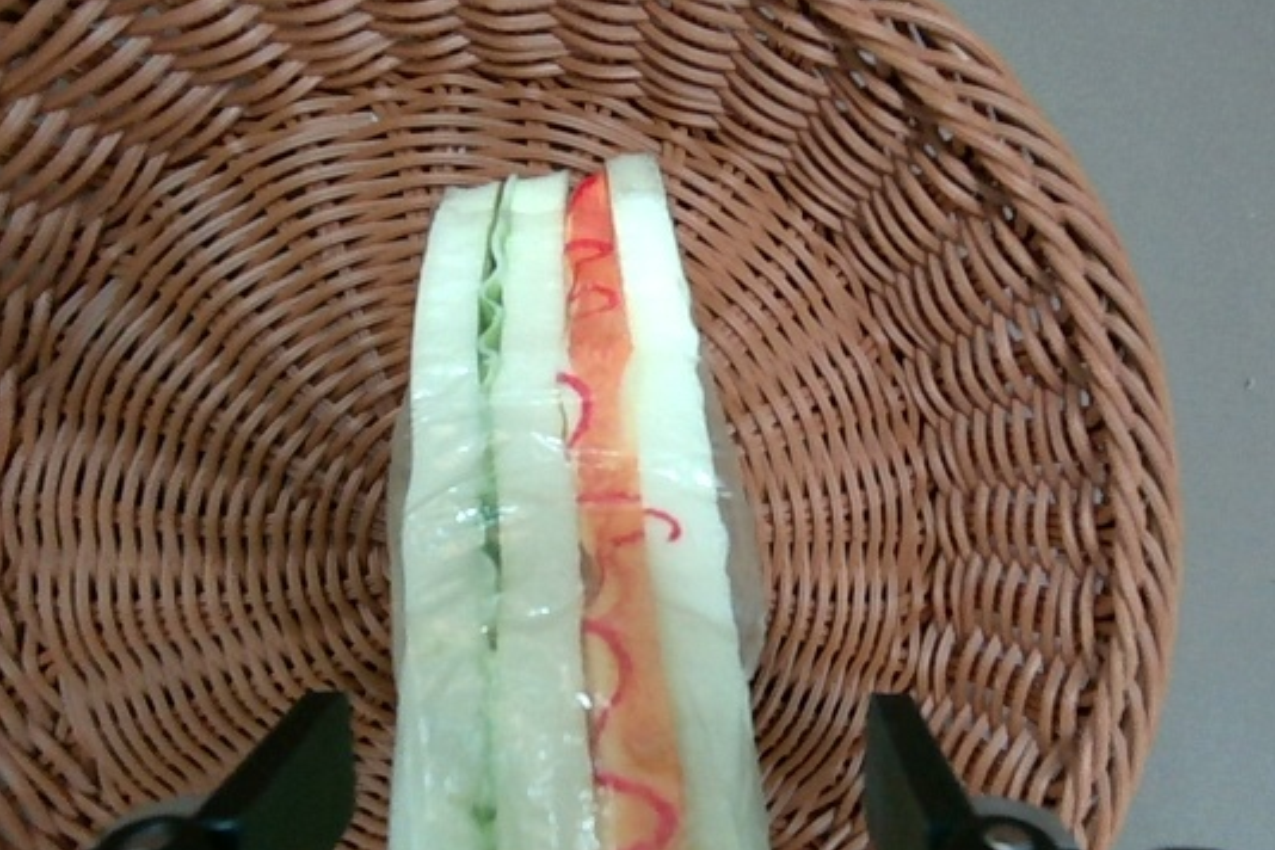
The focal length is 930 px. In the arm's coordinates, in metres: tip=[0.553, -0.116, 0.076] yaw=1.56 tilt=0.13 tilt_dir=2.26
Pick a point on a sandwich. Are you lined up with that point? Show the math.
Sandwich: at (571, 605)
Spot straight below the gripper: (616, 722)
Error right in the image: about -0.006 m
Error up in the image: about 0.029 m
Image right, in the arm's axes = (cos(yaw), sin(yaw)) = (cos(1.56), sin(1.56)) = (0.011, 1.000)
Image up, in the arm's axes = (-sin(yaw), cos(yaw)) = (-1.000, 0.011)
Move = error right * image right + error up * image up = -0.006 * (0.011, 1.000) + 0.029 * (-1.000, 0.011) = (-0.029, -0.006) m
Target = tip + move = (0.553, -0.116) + (-0.029, -0.006) = (0.524, -0.122) m
Length of the move = sqrt((-0.029)^2 + (-0.006)^2) = 0.030 m
Lined up (within 0.02 m)? 0.030 >= 0.02, so no
